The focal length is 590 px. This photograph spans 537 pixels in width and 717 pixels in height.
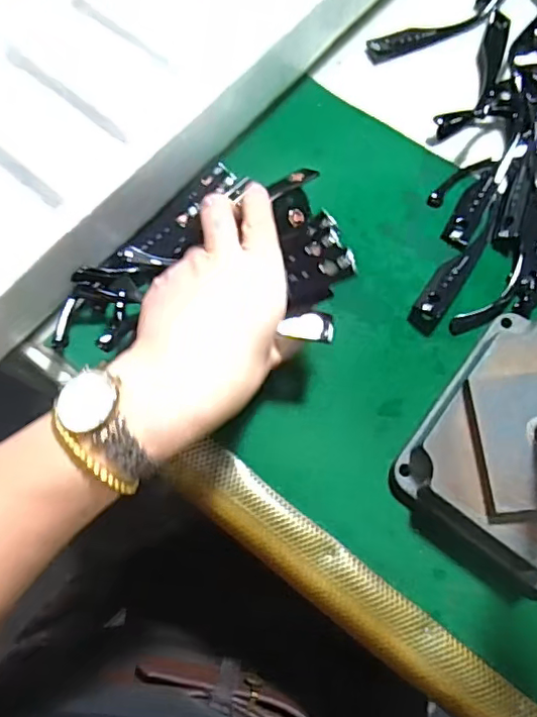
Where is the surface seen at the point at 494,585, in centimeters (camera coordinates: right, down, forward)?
(13.4, 13.4, 35.1)

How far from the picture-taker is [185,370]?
281 mm

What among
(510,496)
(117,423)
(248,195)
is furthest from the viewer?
(248,195)

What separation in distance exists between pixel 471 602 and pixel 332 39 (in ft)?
1.36

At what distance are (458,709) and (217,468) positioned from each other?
0.639 feet

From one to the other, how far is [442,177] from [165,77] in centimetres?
24.6

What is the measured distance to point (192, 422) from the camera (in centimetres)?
27.8

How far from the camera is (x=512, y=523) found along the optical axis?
0.33 metres

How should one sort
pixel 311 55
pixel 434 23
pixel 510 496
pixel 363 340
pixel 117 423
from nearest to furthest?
pixel 117 423 → pixel 510 496 → pixel 363 340 → pixel 311 55 → pixel 434 23

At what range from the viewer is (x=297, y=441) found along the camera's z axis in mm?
379

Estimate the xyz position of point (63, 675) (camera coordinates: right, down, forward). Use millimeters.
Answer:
(-150, 232, 430)

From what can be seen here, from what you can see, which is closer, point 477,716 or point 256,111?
point 477,716

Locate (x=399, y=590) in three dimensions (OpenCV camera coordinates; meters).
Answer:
(0.077, 0.137, 0.350)

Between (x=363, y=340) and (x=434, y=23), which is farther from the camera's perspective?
(x=434, y=23)

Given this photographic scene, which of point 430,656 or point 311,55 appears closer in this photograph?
point 430,656

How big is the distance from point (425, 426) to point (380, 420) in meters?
0.03

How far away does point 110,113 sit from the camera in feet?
1.63

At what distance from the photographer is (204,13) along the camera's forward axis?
1.646 ft

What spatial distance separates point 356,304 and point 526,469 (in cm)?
15.0

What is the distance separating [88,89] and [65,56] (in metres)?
0.03

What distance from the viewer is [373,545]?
0.36m

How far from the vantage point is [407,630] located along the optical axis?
1.116 ft

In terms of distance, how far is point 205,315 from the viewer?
29.6 centimetres
